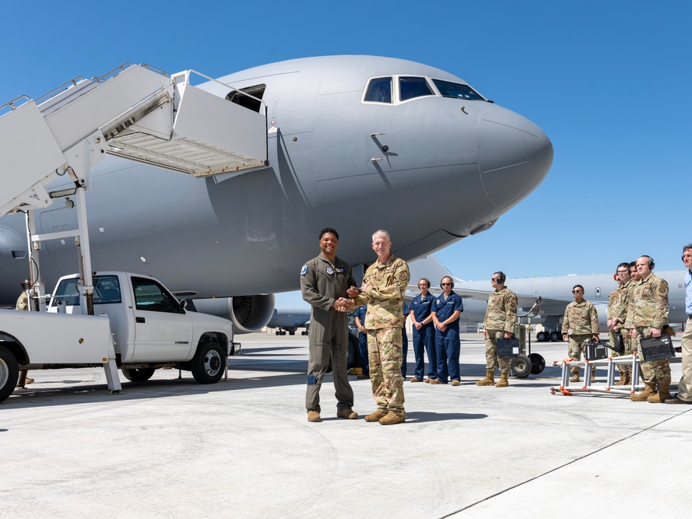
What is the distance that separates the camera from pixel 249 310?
14.5 meters

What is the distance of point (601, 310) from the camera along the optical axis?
3857 centimetres

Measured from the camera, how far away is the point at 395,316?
6134 mm

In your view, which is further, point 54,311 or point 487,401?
point 54,311

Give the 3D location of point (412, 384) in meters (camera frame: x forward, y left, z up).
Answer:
(10.31, -1.02, -1.91)

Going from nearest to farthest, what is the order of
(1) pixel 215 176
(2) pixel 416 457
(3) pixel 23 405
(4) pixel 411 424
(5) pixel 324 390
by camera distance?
(2) pixel 416 457, (4) pixel 411 424, (3) pixel 23 405, (5) pixel 324 390, (1) pixel 215 176

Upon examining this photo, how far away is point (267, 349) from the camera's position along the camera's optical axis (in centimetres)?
2929

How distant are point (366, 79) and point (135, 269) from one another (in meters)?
5.49

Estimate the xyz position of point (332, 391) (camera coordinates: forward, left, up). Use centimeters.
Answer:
(908, 18, -177)

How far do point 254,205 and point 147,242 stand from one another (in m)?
2.37

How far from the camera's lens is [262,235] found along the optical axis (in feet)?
35.9

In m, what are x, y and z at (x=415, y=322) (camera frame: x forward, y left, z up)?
(11.28, -1.15, -1.05)

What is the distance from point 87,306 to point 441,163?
17.2ft

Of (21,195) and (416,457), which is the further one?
(21,195)

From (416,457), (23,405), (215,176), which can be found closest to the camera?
(416,457)

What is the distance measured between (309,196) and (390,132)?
1.58 meters

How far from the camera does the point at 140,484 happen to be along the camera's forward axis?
376 centimetres

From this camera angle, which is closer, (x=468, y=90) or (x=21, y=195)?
(x=21, y=195)

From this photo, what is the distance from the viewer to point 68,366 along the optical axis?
8.24 m

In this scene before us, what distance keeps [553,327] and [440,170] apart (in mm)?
32321

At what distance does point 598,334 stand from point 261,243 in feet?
18.5

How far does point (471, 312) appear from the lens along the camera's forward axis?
4903cm

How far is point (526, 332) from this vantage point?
12.4 metres
